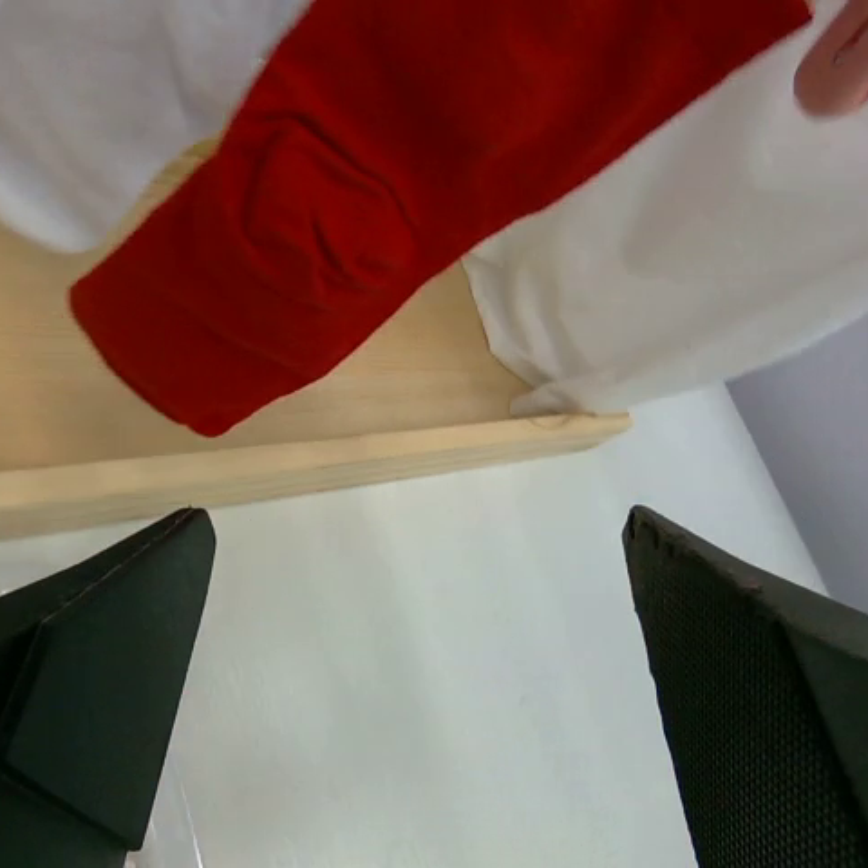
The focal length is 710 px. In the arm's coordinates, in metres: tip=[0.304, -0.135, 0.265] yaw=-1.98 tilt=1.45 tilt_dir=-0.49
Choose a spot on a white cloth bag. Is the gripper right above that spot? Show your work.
White cloth bag: pixel (754, 225)
Spot straight below the gripper: (115, 705)
Error right in the picture ≈ 0.273 m
Error up in the picture ≈ 0.283 m
Picture right, in the arm's axes = (cos(yaw), sin(yaw)) = (cos(-1.98), sin(-1.98)) = (-0.398, -0.917)
Picture up, in the arm's axes = (-sin(yaw), cos(yaw)) = (0.917, -0.398)
Move = error right × picture right + error up × picture up = 0.273 × (-0.398, -0.917) + 0.283 × (0.917, -0.398) = (0.151, -0.363) m
New position = tip + move = (0.304, -0.135) + (0.151, -0.363) = (0.455, -0.498) m
Distance to move = √(0.151² + (-0.363)²) = 0.393 m
Lined up (within 0.02 m)? 0.393 ≥ 0.02, so no
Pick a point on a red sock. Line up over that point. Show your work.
Red sock: pixel (405, 127)
Spot straight below the gripper: (115, 705)
Error right in the picture ≈ -0.013 m, after correcting for the viewing angle (in raw pixels, the point is right of the landing spot)
Error up in the picture ≈ 0.106 m
Picture right, in the arm's axes = (cos(yaw), sin(yaw)) = (cos(-1.98), sin(-1.98)) = (-0.398, -0.917)
Picture up, in the arm's axes = (-sin(yaw), cos(yaw)) = (0.917, -0.398)
Move = error right × picture right + error up × picture up = -0.013 × (-0.398, -0.917) + 0.106 × (0.917, -0.398) = (0.102, -0.030) m
New position = tip + move = (0.304, -0.135) + (0.102, -0.030) = (0.406, -0.165) m
Distance to move = √(0.102² + (-0.030)²) = 0.106 m
Already lined up (within 0.02 m)? 0.106 ≥ 0.02, so no
